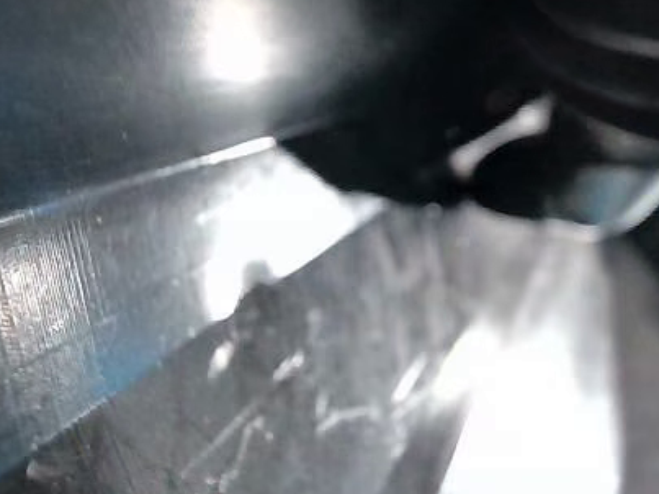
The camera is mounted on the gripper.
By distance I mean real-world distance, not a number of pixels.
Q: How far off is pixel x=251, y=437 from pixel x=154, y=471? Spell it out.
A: Two centimetres.
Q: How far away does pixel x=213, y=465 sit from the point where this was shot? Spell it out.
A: Eight centimetres.
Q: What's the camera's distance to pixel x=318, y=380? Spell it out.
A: Ten centimetres.
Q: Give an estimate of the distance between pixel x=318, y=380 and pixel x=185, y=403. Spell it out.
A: Three centimetres.
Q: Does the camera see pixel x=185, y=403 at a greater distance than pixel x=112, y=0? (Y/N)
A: Y.
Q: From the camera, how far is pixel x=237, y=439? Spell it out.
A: Nine centimetres.
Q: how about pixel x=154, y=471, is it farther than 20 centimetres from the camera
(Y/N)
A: N.
